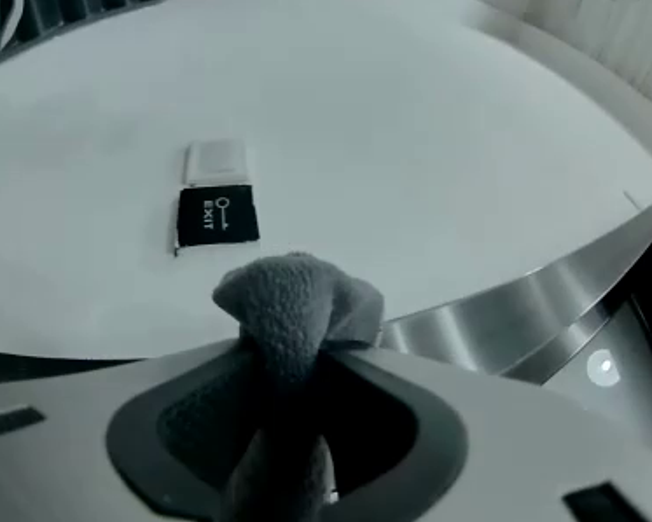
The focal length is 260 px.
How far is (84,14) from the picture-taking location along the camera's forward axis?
588 mm

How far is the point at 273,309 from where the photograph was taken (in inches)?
3.69

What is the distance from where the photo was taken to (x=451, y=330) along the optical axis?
212mm

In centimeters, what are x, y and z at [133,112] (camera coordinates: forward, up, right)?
(32.1, 23.9, -32.3)

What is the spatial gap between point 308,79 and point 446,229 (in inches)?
15.72

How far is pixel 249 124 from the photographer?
343mm

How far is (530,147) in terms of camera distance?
1.538 ft

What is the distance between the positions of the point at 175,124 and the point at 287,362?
1.283 feet

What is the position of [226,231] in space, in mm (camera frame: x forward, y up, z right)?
(251, 28, -100)

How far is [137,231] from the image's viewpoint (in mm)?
230

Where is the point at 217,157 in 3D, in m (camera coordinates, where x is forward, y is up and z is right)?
(0.299, 0.130, -0.139)

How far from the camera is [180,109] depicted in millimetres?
341

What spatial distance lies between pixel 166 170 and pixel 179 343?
0.213 m

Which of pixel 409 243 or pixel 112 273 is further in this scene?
pixel 409 243

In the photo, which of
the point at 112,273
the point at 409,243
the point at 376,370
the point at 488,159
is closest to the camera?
the point at 376,370

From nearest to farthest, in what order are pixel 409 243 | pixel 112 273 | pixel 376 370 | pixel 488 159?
pixel 376 370
pixel 112 273
pixel 409 243
pixel 488 159

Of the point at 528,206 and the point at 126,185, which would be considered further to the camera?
the point at 528,206

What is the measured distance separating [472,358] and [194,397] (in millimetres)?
210

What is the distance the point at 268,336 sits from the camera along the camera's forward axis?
0.093m

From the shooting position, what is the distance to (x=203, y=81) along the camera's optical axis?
39.7 cm

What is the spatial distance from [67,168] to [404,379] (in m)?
0.440

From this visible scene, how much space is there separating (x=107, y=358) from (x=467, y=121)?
2.179 ft

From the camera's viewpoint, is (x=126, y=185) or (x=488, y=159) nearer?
(x=126, y=185)
